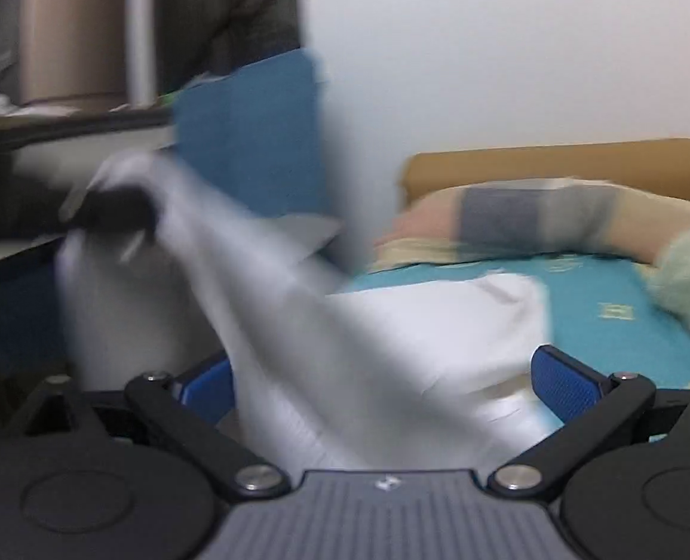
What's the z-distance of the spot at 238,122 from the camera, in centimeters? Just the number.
129.8
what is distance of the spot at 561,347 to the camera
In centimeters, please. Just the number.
45.6
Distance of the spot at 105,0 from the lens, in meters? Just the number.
1.474
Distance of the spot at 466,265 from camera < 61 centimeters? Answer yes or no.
no
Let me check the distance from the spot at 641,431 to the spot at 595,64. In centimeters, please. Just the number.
118.2
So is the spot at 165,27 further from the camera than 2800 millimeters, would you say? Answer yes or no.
no
